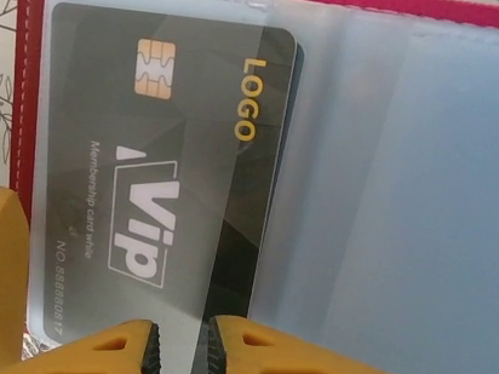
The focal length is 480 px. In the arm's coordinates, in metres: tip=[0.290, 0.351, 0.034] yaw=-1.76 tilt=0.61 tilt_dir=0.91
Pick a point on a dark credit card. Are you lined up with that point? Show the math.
Dark credit card: pixel (156, 145)
Spot straight below the gripper: (205, 324)
Error right in the image ≈ -0.009 m
Error up in the image ≈ 0.038 m
Image right, in the arm's axes = (cos(yaw), sin(yaw)) = (cos(-1.76), sin(-1.76)) = (-0.188, -0.982)
Image up, in the arm's axes = (-sin(yaw), cos(yaw)) = (0.982, -0.188)
Move = error right × image right + error up × image up = -0.009 × (-0.188, -0.982) + 0.038 × (0.982, -0.188) = (0.039, 0.002) m
New position = tip + move = (0.290, 0.351) + (0.039, 0.002) = (0.329, 0.353) m
Length of the move = √(0.039² + 0.002²) = 0.039 m
Lined up (within 0.02 m)? 0.039 ≥ 0.02, so no
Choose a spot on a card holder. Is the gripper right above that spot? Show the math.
Card holder: pixel (30, 61)
Spot straight below the gripper: (205, 324)
Error right in the image ≈ -0.045 m
Error up in the image ≈ 0.055 m
Image right, in the arm's axes = (cos(yaw), sin(yaw)) = (cos(-1.76), sin(-1.76)) = (-0.188, -0.982)
Image up, in the arm's axes = (-sin(yaw), cos(yaw)) = (0.982, -0.188)
Move = error right × image right + error up × image up = -0.045 × (-0.188, -0.982) + 0.055 × (0.982, -0.188) = (0.062, 0.034) m
New position = tip + move = (0.290, 0.351) + (0.062, 0.034) = (0.352, 0.385) m
Length of the move = √(0.062² + 0.034²) = 0.071 m
Lined up (within 0.02 m)? 0.071 ≥ 0.02, so no
